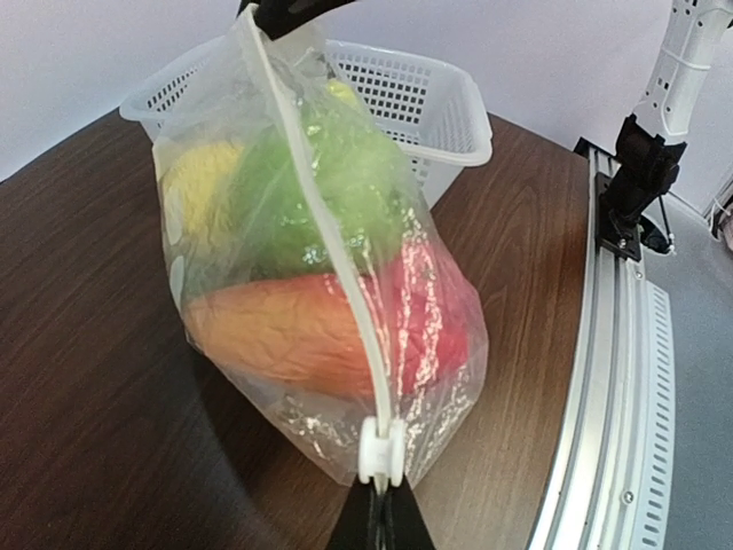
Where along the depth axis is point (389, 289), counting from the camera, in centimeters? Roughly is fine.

roughly 14 cm

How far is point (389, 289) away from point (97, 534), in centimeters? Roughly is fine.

roughly 24 cm

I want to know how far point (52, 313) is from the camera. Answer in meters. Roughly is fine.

roughly 0.25 m

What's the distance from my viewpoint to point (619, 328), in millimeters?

roughly 341 mm

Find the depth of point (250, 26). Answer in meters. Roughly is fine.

roughly 0.11 m

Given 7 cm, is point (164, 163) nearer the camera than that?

no

